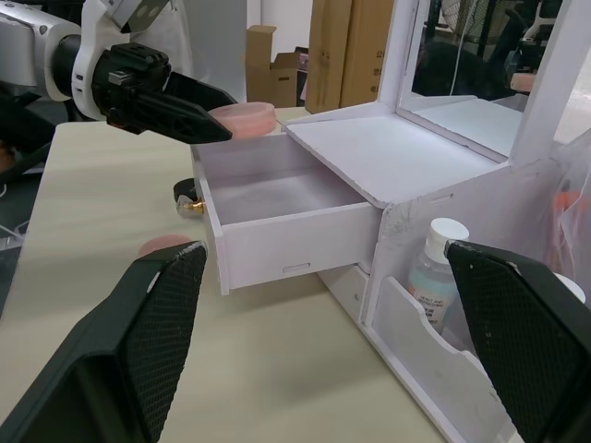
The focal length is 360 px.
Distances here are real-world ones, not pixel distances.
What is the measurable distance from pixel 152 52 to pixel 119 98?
0.159ft

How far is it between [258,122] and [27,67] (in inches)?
6.82

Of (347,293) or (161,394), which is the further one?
(347,293)

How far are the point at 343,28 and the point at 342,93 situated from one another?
0.352ft

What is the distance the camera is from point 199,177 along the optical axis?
0.879 ft

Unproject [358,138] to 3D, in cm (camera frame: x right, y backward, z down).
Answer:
(5.5, -31.7, -7.0)

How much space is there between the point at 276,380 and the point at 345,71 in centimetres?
54.6

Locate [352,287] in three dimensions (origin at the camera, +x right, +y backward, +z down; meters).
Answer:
(0.043, -0.275, 0.052)

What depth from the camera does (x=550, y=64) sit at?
21.9 centimetres

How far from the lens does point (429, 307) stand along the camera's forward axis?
9.01 inches

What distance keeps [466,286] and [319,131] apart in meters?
0.256

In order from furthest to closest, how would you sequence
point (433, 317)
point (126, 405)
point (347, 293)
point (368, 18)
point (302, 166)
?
point (368, 18) > point (302, 166) > point (347, 293) > point (433, 317) > point (126, 405)

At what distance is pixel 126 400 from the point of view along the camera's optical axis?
2.42 inches

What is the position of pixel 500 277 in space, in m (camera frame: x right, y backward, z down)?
(0.045, -0.078, 0.013)

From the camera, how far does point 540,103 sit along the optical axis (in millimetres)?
235

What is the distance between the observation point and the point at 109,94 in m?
0.244

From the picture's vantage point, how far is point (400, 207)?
0.225 metres

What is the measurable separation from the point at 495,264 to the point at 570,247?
0.810 feet

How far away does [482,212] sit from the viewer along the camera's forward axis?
0.876ft

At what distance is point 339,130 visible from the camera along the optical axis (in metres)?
0.333

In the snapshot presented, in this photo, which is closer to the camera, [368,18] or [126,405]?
[126,405]

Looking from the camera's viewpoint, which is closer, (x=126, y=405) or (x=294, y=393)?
(x=126, y=405)

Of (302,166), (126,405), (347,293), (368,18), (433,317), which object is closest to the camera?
(126,405)
